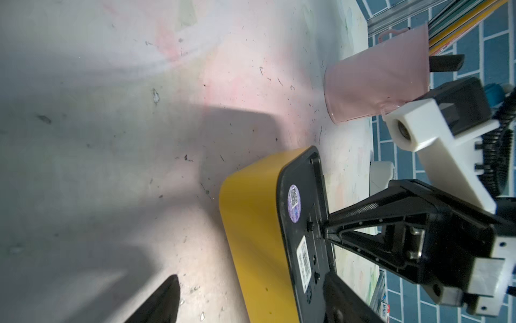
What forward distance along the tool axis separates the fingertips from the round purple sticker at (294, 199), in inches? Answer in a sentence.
Only counting the approach direction, the round purple sticker at (294, 199) is forward of the fingertip plane by 1.0 inches.
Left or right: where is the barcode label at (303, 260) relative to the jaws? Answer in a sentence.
To grasp the barcode label at (303, 260), the jaws have to slide right.
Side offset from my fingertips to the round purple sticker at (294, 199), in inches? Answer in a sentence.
The side offset from the fingertips to the round purple sticker at (294, 199) works out to 0.9 inches right.
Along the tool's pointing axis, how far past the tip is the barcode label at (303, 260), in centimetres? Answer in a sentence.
The forward distance from the fingertips along the gripper's pointing direction to the barcode label at (303, 260) is 1.0 centimetres.
